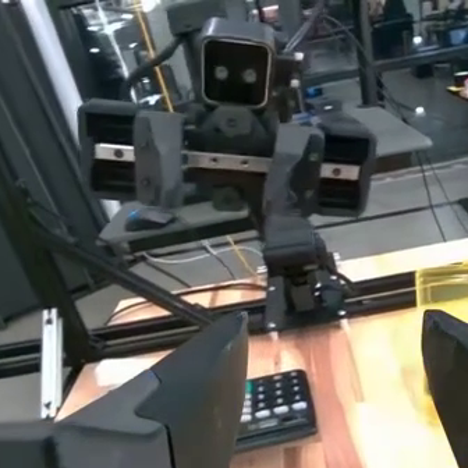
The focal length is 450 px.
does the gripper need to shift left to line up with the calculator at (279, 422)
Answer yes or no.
Yes.

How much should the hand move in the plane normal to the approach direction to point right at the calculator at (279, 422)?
Left by 3.2 centimeters, down by 29.5 centimeters.

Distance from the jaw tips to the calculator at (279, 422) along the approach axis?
30.1 centimeters.

